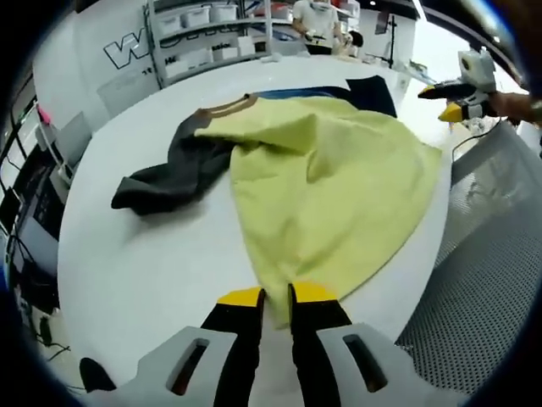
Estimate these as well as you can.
Q: depth of the spot at [234, 192]
Tell me briefly.
A: Its depth is about 18.5 cm.
Q: Give the depth of the spot at [424, 244] relative to the camera. Tell me briefly.
A: Depth: 13.2 cm.
Q: Which is nearest the camera out of the spot at [341, 281] and the spot at [277, 134]? Tell me briefly.
A: Looks like the spot at [341, 281].
Q: please estimate depth for the spot at [277, 141]
Tell me briefly.
A: Depth: 20.0 cm.
Q: Based on this photo, what's the distance between the spot at [341, 281] and the spot at [277, 141]? Tell me briefly.
A: ~16.1 cm
Q: Say which is more distant from the camera: the spot at [281, 315] or the spot at [354, 129]. Tell me briefly.
A: That would be the spot at [354, 129].
